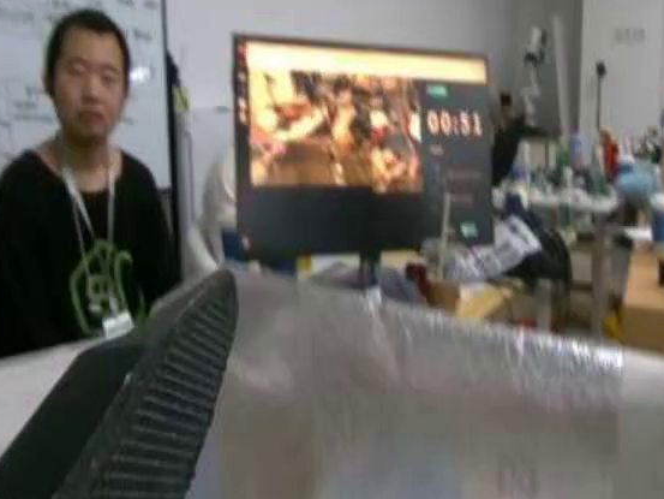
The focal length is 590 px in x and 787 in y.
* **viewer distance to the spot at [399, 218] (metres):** 1.35
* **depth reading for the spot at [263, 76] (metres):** 1.25
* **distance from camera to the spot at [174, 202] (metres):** 2.83
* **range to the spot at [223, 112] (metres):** 2.95
